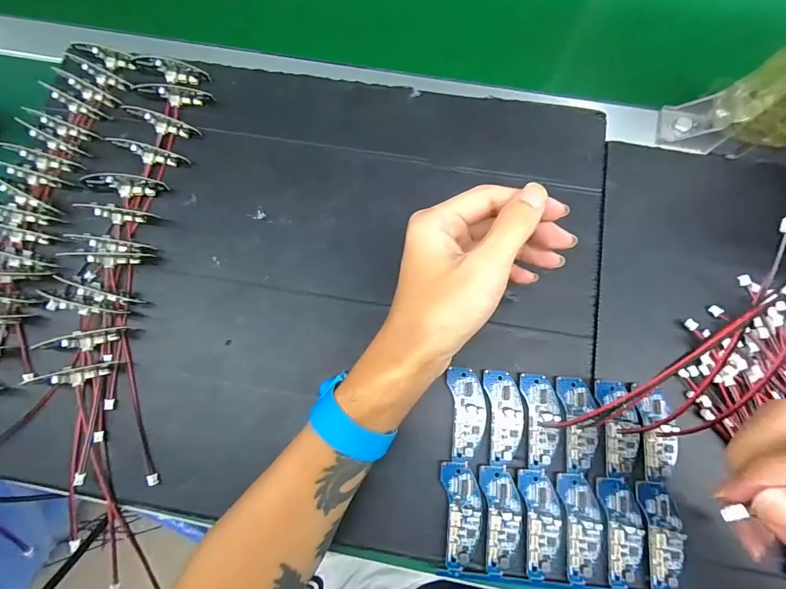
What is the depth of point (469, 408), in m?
0.269
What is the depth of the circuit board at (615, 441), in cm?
26.6
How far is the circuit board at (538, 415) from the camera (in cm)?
26.9
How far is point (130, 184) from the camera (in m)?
0.303
